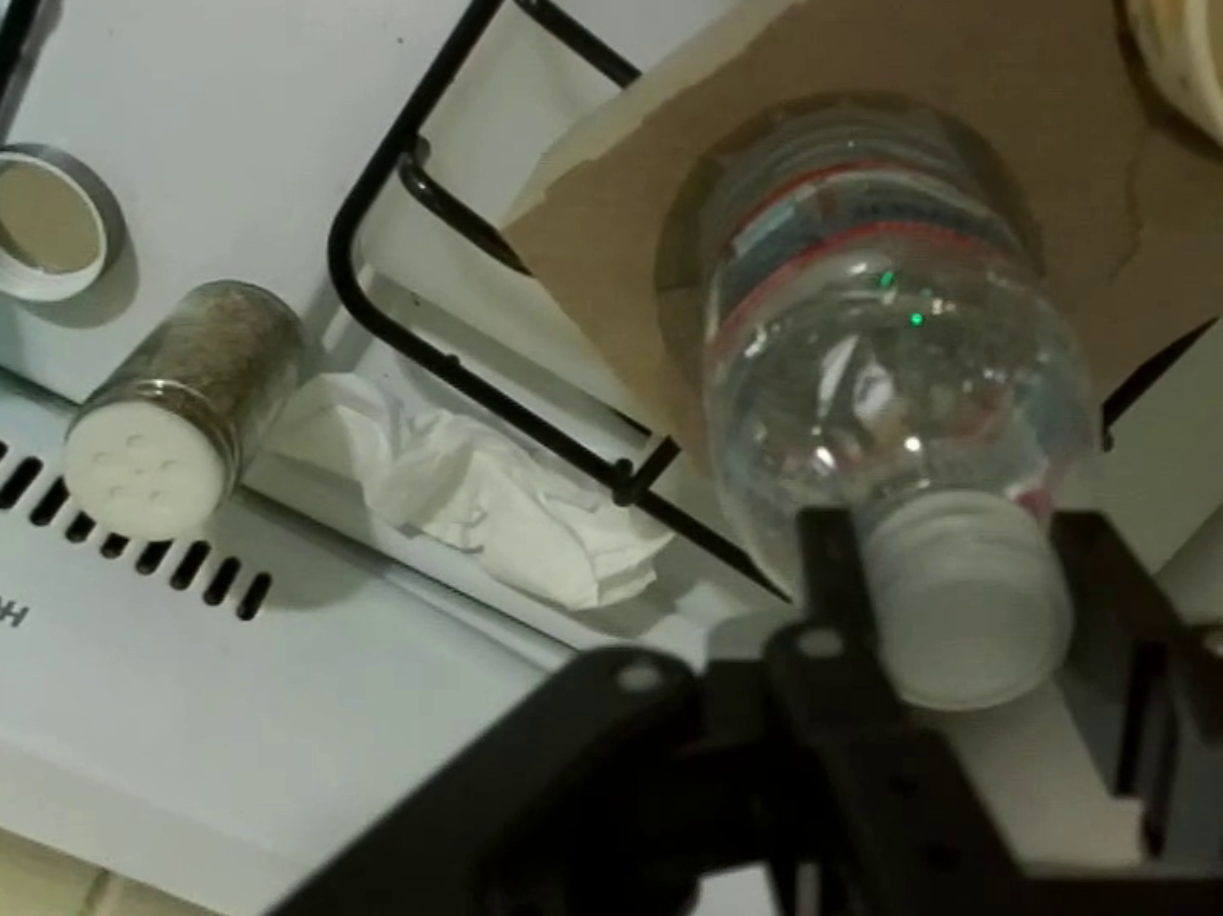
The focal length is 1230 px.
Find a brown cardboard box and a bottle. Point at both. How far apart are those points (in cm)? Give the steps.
Brown cardboard box: pixel (950, 5), depth ≈ 23.8 cm
Bottle: pixel (896, 396), depth ≈ 17.8 cm
Offset across the image ≈ 8.1 cm
Depth offset = 23.8 - 17.8 = 6.0 cm
Distance = √(offset across the image² + depth offset²) = √(8.1² + 6.0²) = 10.1 cm
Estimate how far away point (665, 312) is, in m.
0.265
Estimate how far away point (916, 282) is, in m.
0.186
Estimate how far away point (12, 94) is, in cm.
35.6
